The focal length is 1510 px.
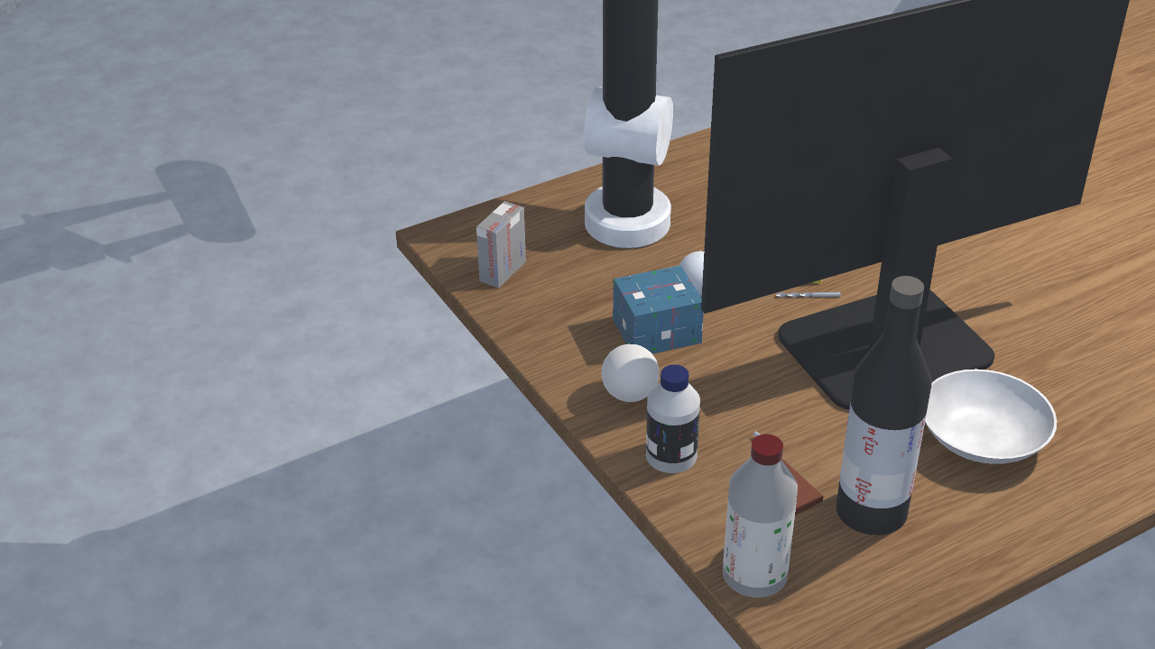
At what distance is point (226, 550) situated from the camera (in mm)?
2520

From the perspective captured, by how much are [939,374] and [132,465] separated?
1.529m

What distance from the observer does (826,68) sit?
152.3cm

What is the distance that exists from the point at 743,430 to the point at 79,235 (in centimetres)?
199.3

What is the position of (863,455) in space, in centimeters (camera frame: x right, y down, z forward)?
(28.9, 13.3, 152.7)

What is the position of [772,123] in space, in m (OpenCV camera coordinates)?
(0.199, -0.204, 1.537)

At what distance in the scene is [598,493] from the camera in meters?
2.616

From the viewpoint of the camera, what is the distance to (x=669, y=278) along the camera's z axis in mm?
1831

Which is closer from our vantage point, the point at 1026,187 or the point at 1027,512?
the point at 1027,512

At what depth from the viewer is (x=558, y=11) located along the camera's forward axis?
13.198ft

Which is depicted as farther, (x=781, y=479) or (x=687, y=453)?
(x=687, y=453)

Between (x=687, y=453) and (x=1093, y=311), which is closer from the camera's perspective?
(x=687, y=453)

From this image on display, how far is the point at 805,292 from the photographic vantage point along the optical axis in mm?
1905

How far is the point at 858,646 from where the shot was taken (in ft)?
4.828

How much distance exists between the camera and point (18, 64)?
3.820m

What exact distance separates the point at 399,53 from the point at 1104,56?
2.434 metres

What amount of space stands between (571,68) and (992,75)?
2.236 meters
